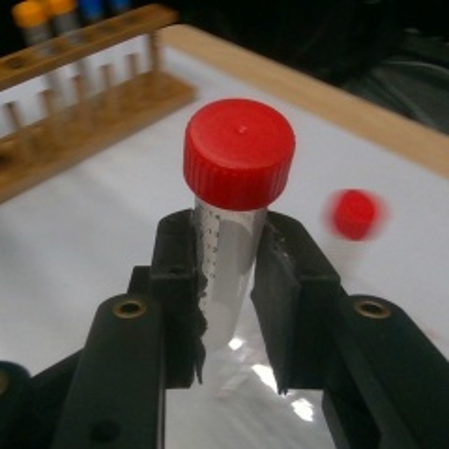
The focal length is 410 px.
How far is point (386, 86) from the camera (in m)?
1.648
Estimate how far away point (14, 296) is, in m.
0.285
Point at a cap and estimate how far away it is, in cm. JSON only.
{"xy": [356, 212], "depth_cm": 16.2}
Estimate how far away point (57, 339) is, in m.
0.263
